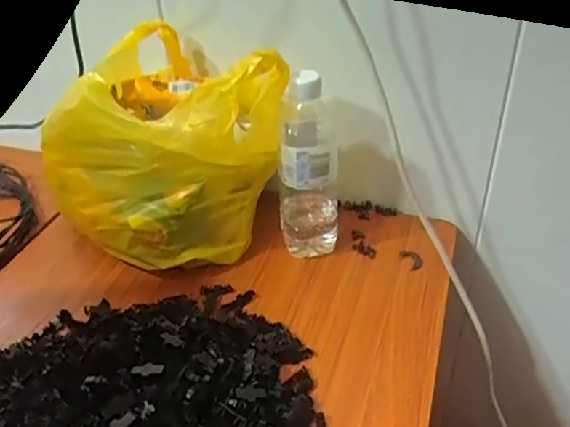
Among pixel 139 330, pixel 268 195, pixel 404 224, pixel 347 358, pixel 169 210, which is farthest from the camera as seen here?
pixel 268 195

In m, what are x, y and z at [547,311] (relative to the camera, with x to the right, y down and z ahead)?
(0.351, 0.132, 0.735)

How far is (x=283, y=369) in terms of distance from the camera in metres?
0.528

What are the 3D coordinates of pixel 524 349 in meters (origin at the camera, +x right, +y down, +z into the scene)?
(0.350, 0.199, 0.803)

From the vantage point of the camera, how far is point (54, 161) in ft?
1.957

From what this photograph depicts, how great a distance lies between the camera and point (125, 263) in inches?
24.95

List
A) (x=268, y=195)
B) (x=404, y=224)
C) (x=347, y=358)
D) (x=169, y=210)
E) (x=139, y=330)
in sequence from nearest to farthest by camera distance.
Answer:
(x=139, y=330) → (x=347, y=358) → (x=169, y=210) → (x=404, y=224) → (x=268, y=195)

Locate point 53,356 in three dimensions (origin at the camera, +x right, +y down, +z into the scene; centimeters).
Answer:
(-20.2, 12.4, 47.9)

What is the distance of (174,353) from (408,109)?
0.415 m

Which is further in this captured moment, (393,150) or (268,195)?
(268,195)

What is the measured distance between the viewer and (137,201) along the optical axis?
589mm

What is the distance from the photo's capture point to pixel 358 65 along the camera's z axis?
0.580 m

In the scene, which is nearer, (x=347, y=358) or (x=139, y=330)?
(x=139, y=330)

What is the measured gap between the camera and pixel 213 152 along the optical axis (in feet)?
1.748

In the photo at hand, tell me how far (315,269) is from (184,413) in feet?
0.878

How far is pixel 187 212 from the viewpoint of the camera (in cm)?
59.2

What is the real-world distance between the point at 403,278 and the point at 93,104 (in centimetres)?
37.3

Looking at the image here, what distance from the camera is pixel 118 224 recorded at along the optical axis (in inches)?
23.42

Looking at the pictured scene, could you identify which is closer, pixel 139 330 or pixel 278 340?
pixel 139 330

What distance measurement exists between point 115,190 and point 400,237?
1.093 feet

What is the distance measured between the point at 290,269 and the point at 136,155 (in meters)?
0.221

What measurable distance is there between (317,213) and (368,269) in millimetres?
95

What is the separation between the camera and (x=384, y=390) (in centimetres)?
49.8
